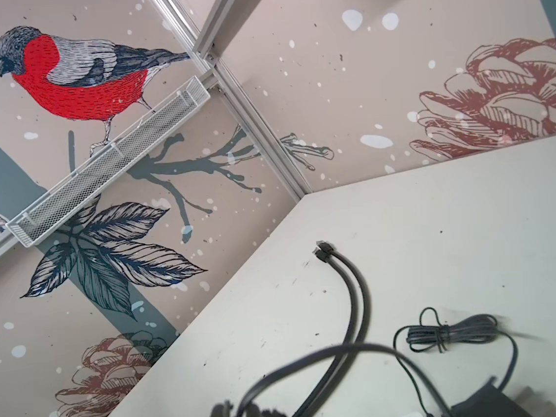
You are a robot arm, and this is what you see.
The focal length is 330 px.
Between the point at [4, 131] and the point at [549, 216], what's closest to the camera?
point at [549, 216]
Which is the more faraway one, the point at [487, 163] or the point at [430, 298]?
point at [487, 163]
Could you check if the point at [12, 306] is closer to the camera than 1 m? Write 1 for yes and 0 for no.
1
How far does the camera sit from the point at [160, 71]? Report lengths in m.
0.765
The point at [430, 298] and the point at [160, 71]: distance? Report lengths in m.
0.710
What depth would a depth sensor at the camera report for the point at [372, 354]? Report lengths in m.
0.328
